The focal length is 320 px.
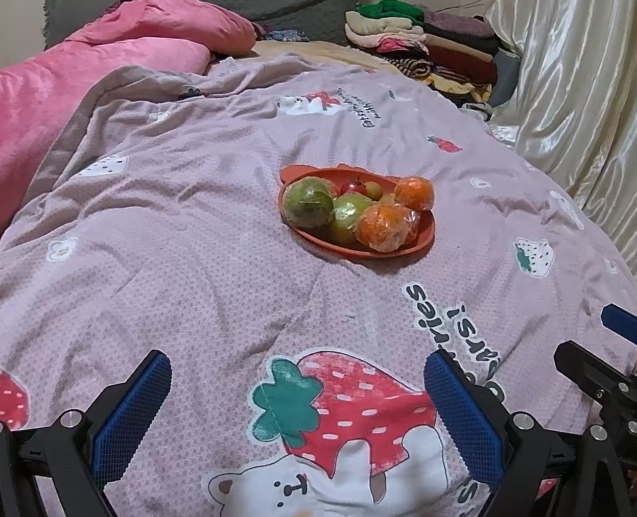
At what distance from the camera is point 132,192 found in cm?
27.5

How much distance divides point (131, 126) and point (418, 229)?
39.5 cm

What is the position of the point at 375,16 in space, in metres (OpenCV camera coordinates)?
(0.363, -1.428, 1.428)

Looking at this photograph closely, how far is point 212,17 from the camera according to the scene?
74.4cm

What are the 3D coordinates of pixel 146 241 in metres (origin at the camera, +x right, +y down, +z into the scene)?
(-0.145, -0.016, 0.238)

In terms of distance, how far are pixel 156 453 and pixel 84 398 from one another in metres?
0.061

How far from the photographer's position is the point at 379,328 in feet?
0.738

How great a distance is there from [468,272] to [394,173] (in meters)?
0.170

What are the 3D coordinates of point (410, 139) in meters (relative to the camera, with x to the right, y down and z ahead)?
(0.155, -0.198, 0.485)

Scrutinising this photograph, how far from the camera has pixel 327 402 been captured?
18.0 cm

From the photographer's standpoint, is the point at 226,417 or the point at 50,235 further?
the point at 50,235

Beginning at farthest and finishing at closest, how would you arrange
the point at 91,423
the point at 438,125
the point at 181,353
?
the point at 438,125
the point at 181,353
the point at 91,423

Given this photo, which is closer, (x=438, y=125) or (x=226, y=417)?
(x=226, y=417)

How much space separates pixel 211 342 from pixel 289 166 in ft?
0.726

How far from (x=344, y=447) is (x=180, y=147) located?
0.347 m

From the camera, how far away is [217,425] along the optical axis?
157mm

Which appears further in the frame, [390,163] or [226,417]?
[390,163]

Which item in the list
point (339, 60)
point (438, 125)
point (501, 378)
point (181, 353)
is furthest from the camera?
point (339, 60)

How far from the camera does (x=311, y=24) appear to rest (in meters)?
1.619

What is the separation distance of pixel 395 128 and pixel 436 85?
133.9 cm

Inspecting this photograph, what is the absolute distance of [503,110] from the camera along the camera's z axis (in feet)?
4.731

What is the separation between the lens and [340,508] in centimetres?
14.0

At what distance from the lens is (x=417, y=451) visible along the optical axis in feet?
0.539
